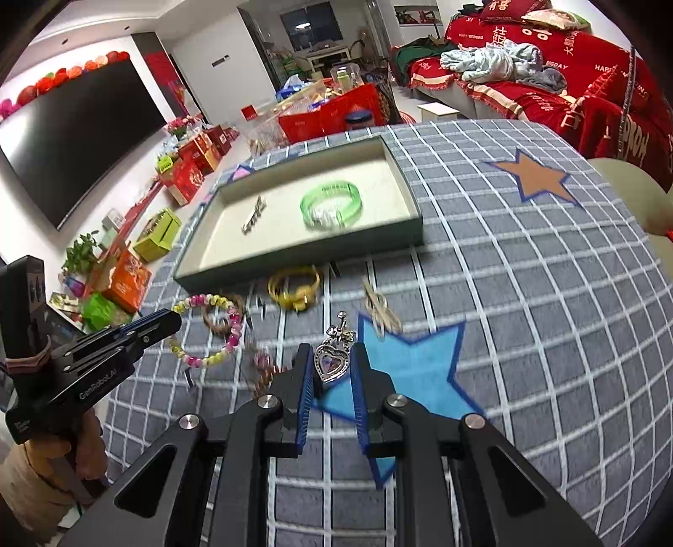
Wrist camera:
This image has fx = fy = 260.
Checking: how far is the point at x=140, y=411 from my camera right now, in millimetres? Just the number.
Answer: 220
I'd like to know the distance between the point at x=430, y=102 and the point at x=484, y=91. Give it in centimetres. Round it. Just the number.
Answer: 127
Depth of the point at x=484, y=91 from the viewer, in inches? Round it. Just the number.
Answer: 35
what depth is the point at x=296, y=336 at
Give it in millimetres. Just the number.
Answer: 224
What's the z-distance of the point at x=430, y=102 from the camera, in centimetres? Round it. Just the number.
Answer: 190
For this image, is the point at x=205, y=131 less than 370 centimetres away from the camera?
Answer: yep
